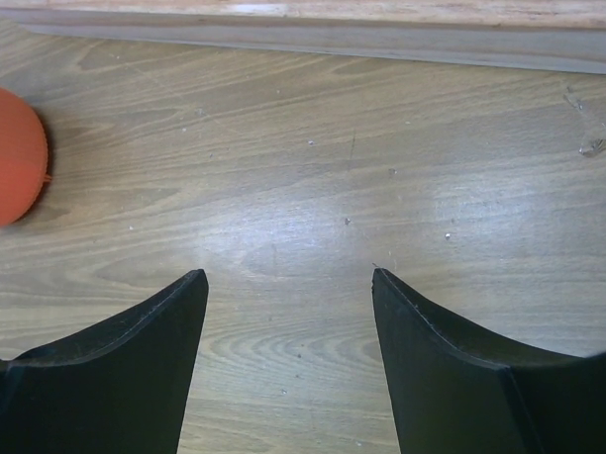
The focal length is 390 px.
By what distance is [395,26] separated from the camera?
0.786 feet

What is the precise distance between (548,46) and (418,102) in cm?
8.2

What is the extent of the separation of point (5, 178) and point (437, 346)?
40.7 centimetres

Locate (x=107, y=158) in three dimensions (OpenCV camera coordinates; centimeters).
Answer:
(-18.9, -6.6, 37.4)

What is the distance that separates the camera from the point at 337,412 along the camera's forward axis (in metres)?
0.283

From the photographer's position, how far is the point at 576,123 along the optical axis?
0.798 ft

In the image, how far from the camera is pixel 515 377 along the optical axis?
49 millimetres

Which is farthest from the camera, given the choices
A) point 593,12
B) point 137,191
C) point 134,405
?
point 137,191

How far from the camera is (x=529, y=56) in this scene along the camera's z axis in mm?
239

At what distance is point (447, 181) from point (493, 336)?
0.200m

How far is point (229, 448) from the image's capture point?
0.311 m

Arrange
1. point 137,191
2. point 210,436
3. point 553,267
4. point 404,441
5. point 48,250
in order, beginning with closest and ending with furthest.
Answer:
point 404,441 → point 553,267 → point 210,436 → point 137,191 → point 48,250

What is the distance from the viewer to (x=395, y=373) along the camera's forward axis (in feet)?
0.383

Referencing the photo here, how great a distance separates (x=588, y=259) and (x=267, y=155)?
233 mm

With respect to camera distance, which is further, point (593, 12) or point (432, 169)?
point (432, 169)

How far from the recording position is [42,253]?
0.396 meters

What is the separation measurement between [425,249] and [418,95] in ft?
0.363

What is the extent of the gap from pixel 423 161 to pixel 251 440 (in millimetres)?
252

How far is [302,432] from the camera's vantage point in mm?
291

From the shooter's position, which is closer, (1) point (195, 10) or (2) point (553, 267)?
(2) point (553, 267)

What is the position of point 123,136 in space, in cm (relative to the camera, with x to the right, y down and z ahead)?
(-17.1, -8.6, 36.9)

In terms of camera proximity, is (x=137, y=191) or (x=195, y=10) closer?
(x=195, y=10)

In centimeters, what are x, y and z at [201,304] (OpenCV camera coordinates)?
(-3.7, 2.8, 14.1)
